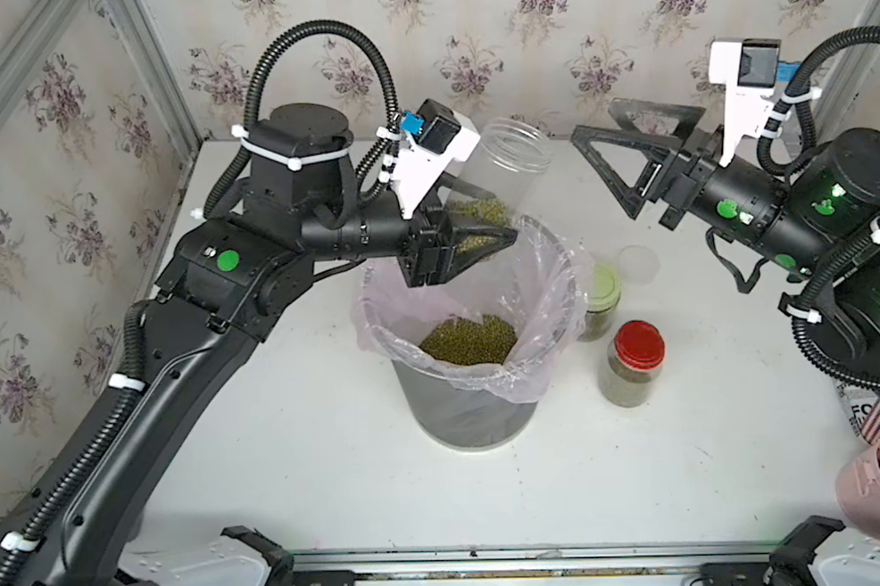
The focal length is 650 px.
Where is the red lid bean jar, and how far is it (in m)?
(636, 350), 0.823 m
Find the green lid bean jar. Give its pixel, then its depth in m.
(606, 293), 0.895 m
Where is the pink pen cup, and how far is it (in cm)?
(863, 495), 76.0 cm
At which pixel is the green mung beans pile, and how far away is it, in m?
(481, 338), 0.925 m
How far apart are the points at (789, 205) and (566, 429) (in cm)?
52.0
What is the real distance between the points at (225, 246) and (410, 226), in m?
0.145
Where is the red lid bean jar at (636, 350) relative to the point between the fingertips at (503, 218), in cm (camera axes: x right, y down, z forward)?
17.3, 17.3, 22.2
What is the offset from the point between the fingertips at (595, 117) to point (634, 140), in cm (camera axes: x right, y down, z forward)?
1.7, 2.5, -6.5
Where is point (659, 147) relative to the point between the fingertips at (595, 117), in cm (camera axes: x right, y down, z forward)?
3.2, 3.2, -7.8
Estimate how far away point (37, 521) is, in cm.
37.7
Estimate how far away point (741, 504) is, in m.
0.829
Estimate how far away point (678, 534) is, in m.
0.799
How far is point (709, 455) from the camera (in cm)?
86.4
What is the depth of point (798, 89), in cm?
46.9
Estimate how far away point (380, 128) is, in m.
0.494
